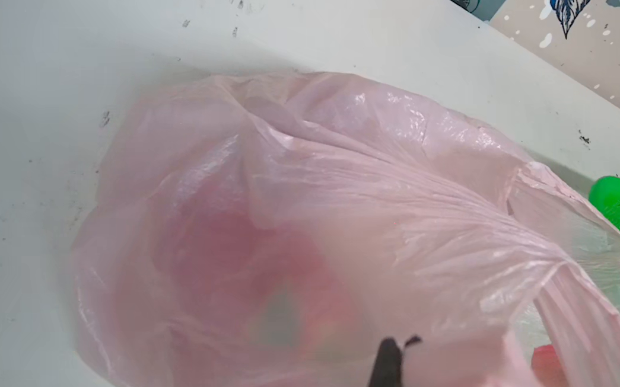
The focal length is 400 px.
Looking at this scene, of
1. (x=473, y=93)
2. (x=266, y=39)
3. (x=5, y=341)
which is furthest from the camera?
(x=473, y=93)

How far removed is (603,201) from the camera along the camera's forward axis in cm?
35.5

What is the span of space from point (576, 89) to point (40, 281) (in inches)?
29.44

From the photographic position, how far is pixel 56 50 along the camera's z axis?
0.314 metres

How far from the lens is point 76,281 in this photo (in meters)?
0.260

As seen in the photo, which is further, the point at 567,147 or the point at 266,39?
the point at 567,147

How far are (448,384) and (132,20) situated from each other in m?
0.354

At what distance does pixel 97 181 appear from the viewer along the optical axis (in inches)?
11.31

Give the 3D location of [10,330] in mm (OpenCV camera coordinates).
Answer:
(-144, 61, 252)

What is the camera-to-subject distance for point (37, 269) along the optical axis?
0.264 meters

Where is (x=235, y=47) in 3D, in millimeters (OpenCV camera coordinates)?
(-65, -125, 373)

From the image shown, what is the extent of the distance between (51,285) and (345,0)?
37.2cm

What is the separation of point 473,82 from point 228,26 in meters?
0.321

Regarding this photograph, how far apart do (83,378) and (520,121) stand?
51.3 cm

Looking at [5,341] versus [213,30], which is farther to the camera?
[213,30]

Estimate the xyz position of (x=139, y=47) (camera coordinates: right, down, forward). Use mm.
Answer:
(-129, -109, 337)

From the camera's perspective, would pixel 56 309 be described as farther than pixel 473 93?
No

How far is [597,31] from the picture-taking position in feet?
1.874

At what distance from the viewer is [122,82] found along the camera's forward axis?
1.055ft

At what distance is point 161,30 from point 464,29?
1.360ft

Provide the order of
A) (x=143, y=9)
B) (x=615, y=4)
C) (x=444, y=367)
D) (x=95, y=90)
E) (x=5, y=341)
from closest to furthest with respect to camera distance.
(x=444, y=367), (x=5, y=341), (x=95, y=90), (x=143, y=9), (x=615, y=4)

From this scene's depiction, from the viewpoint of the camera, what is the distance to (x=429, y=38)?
1.642 ft

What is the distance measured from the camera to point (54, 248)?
0.888 ft
